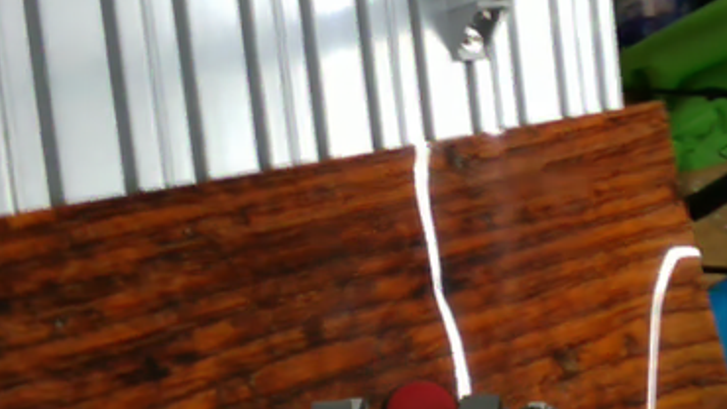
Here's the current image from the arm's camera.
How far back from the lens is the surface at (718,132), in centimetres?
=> 204.0 centimetres.
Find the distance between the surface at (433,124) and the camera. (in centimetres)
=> 60.5 centimetres.
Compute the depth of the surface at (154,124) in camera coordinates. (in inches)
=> 20.5 inches.
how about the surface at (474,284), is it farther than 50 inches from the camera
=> No.
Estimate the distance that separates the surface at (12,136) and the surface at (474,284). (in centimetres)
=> 30.9 centimetres.
